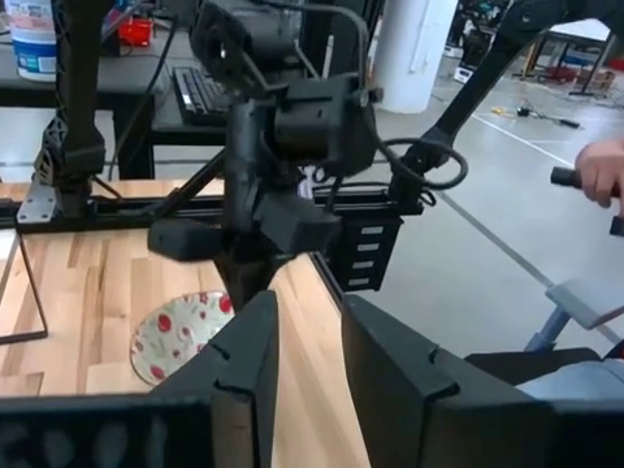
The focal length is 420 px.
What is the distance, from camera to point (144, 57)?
1076 millimetres

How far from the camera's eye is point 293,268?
0.65m

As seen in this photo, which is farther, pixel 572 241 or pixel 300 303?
pixel 572 241

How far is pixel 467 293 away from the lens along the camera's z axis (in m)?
2.06

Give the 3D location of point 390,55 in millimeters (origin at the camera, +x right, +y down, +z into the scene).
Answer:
(697, -1606, 3859)

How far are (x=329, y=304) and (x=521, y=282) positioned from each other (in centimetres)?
192.3

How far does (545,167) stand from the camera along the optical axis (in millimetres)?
3729

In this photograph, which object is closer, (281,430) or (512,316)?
(281,430)

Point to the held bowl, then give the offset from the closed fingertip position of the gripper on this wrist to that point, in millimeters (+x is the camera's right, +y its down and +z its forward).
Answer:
(182, 341), offset (-153, 105, 371)

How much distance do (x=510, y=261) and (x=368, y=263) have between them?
1767mm

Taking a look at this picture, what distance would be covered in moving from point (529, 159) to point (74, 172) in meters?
3.98

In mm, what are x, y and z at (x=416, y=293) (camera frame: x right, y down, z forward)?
(478, 274, 1988)

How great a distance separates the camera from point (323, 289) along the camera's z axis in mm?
617

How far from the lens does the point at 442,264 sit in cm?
222.6

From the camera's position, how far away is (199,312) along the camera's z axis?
497mm

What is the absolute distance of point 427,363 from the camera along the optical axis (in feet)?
0.23

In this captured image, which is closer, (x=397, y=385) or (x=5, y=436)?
(x=5, y=436)

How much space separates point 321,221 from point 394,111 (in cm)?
405.4
